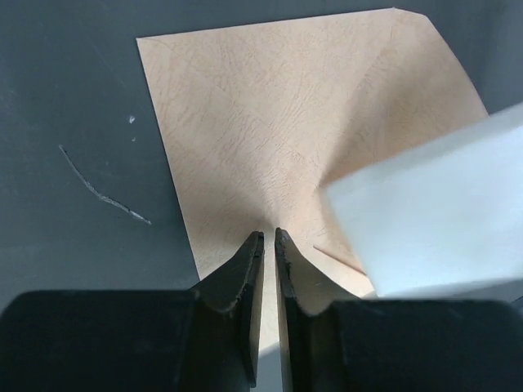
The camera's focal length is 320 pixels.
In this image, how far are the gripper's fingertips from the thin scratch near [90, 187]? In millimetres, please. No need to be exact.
Approx. 77 millimetres
